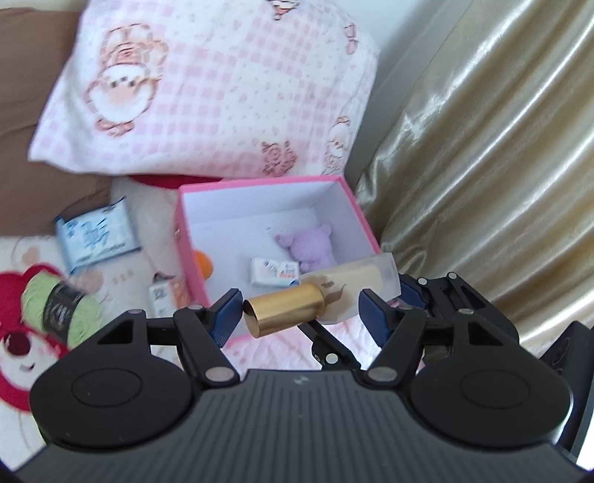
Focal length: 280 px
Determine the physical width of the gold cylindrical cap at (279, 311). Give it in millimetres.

20 millimetres

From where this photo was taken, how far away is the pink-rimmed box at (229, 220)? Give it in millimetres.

469 millimetres

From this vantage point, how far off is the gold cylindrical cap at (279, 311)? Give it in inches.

5.6 inches

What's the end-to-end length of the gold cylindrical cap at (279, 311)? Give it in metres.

0.045 metres

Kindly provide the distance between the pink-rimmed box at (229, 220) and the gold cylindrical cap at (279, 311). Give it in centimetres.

35.1 centimetres

